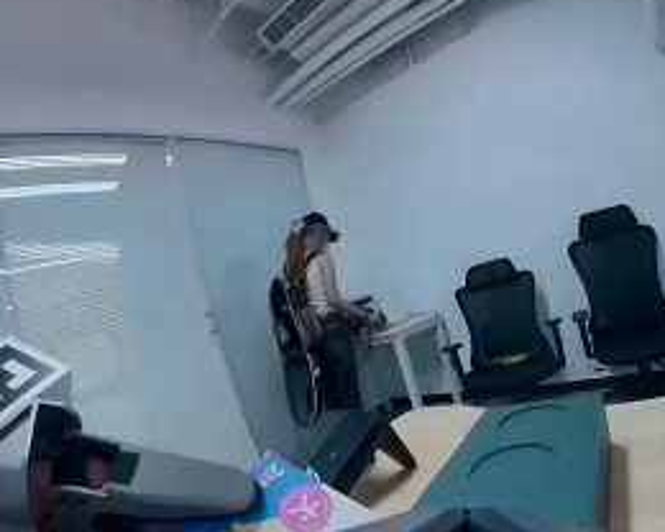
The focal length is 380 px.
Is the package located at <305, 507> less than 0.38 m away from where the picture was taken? yes
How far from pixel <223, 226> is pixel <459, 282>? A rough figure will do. 1.7 m
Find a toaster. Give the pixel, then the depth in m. I'd need a view that shows the toaster, and this one doesn't.
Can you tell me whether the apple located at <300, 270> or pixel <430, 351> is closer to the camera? There isn't an apple in this view.
